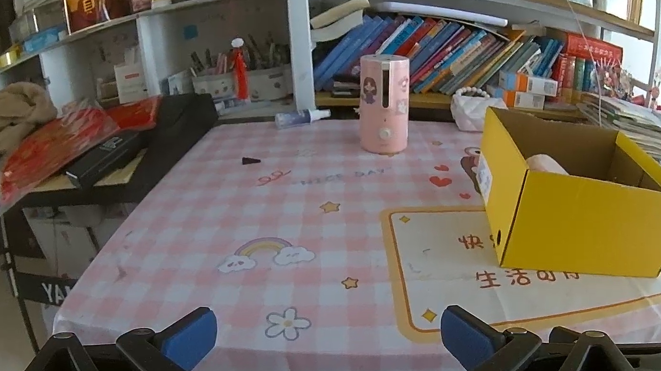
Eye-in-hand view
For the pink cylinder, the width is eight centimetres.
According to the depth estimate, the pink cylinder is fifty-two centimetres from the camera.
